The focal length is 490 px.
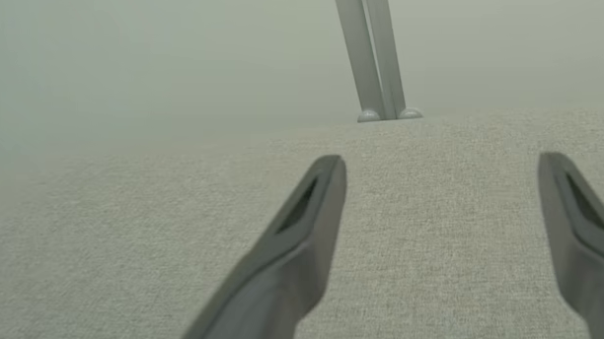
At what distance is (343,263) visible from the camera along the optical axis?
0.297m

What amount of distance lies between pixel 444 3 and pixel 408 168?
15.12 inches

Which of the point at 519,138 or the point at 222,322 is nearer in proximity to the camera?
the point at 222,322

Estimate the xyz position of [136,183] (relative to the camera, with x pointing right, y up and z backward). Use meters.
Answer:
(-0.138, -0.011, -0.467)

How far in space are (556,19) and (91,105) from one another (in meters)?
0.788

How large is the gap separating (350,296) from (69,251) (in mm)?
221

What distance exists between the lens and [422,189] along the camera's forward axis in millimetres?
339

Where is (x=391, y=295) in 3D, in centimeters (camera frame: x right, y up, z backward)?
(4.8, -6.8, -26.6)

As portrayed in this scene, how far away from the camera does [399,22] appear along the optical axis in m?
0.687

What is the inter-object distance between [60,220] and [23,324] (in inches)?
4.66

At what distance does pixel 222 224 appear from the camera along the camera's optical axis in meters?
0.369

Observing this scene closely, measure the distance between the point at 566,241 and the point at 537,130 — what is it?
33.3cm

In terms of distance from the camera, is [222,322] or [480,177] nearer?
[222,322]

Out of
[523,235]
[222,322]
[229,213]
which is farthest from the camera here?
[229,213]

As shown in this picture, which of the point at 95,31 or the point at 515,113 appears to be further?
the point at 95,31

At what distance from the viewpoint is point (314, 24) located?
2.420ft

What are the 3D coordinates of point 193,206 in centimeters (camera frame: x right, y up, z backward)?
(-7.8, -2.7, -40.1)

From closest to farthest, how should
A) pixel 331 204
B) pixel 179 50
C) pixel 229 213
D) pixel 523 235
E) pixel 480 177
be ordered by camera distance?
1. pixel 331 204
2. pixel 523 235
3. pixel 480 177
4. pixel 229 213
5. pixel 179 50

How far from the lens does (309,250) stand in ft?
0.300

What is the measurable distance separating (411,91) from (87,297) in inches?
21.06

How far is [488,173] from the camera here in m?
0.333

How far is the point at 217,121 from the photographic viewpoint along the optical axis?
88.6 cm

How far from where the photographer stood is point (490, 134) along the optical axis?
1.268 ft
